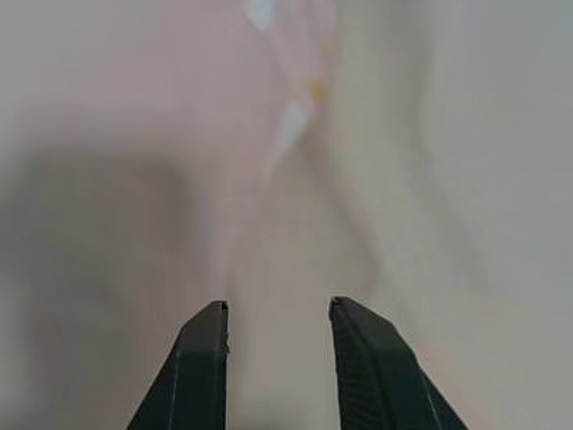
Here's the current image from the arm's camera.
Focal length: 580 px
Along the camera's viewing axis, the spot at pixel <248, 93> is 17.0 centimeters out.
Looking at the spot at pixel <16, 336> and the spot at pixel <495, 123>, the camera sits closer to the spot at pixel <16, 336>.
The image puts the spot at pixel <226, 157> at a depth of 16.5 centimeters.
